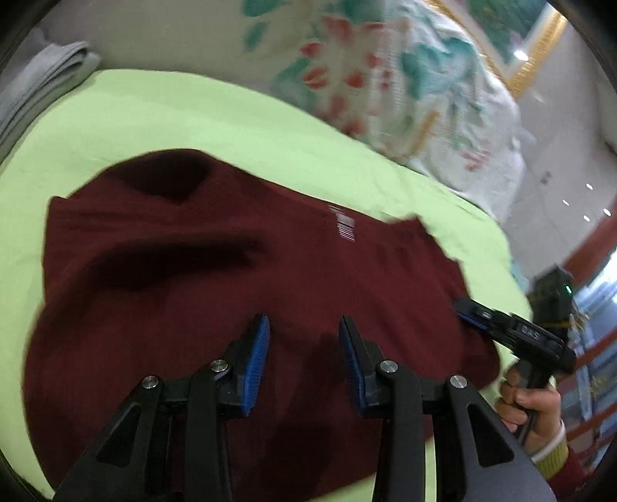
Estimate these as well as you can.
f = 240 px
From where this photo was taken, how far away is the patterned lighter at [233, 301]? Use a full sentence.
I can't answer that: there isn't a patterned lighter in the photo.

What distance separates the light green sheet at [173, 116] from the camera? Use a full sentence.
The distance between the camera and the light green sheet at [173, 116] comes out to 0.206 m.

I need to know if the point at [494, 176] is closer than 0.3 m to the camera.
no

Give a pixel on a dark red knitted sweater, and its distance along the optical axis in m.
[215, 278], 0.140 m

